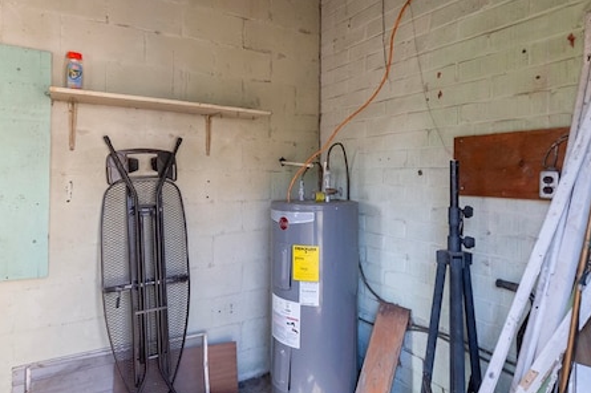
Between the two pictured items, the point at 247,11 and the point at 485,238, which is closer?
the point at 485,238

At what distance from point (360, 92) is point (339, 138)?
13.0 inches

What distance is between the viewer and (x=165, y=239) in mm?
2129

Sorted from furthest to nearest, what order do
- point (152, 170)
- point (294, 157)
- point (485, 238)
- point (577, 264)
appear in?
point (294, 157)
point (152, 170)
point (485, 238)
point (577, 264)

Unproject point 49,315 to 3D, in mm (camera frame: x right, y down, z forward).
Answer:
(-1251, 603, 1903)

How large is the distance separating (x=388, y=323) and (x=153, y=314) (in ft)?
4.20

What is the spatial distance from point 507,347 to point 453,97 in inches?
43.0

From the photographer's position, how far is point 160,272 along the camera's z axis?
207 cm

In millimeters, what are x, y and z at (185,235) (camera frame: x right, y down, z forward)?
(-643, 225, 2203)

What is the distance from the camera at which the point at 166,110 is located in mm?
2158

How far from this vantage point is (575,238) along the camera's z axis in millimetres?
1364

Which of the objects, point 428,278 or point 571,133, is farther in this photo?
point 428,278

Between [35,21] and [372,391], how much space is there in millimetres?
2534

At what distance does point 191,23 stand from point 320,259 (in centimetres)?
157

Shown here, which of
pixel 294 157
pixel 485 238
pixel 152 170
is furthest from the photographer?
pixel 294 157

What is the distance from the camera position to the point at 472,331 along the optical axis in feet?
5.32

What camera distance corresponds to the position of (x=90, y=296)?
2.01 m

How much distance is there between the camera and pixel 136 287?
6.54ft

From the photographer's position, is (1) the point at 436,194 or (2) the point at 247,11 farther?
(2) the point at 247,11

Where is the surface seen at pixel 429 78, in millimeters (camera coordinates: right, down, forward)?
(672, -596, 1966)

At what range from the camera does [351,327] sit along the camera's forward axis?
2107mm

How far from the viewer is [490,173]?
171cm

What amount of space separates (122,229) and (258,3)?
1645 millimetres
